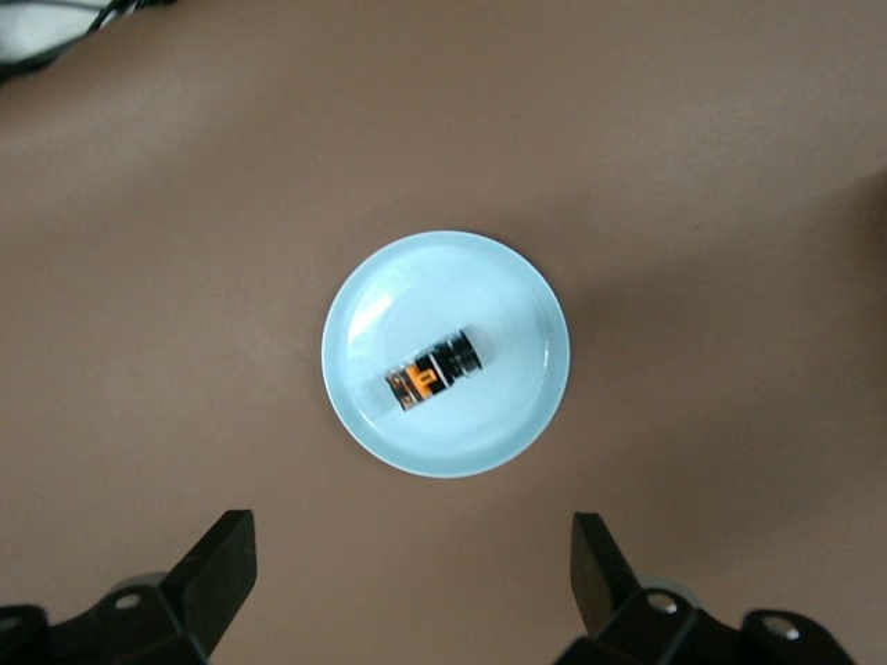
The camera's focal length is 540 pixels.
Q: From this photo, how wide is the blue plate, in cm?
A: roughly 18 cm
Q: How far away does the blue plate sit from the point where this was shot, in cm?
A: roughly 41 cm
